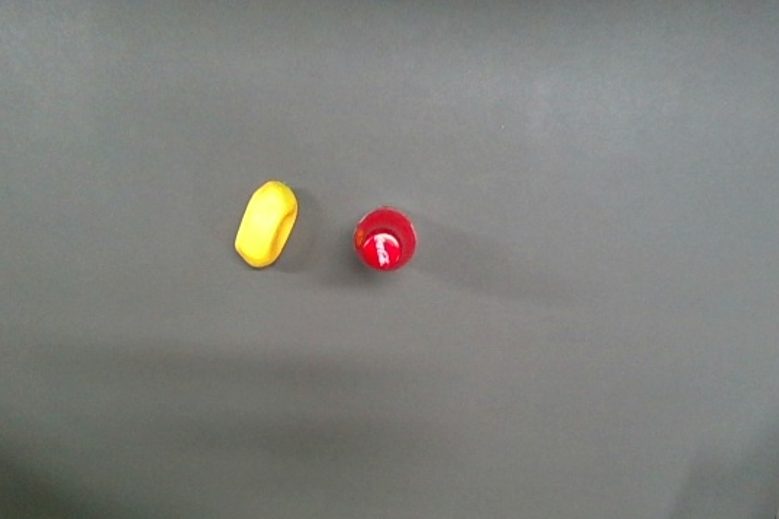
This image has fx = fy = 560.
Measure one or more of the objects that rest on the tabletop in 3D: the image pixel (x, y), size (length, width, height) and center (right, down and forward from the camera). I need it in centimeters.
- red bottle: [385, 239]; [4.4, 3.9, 18.0]; [-0.1, -2.1, 47.6] cm
- yellow plastic object: [270, 215]; [8.0, 4.3, 4.1]; [-11.5, -3.3, 54.5] cm

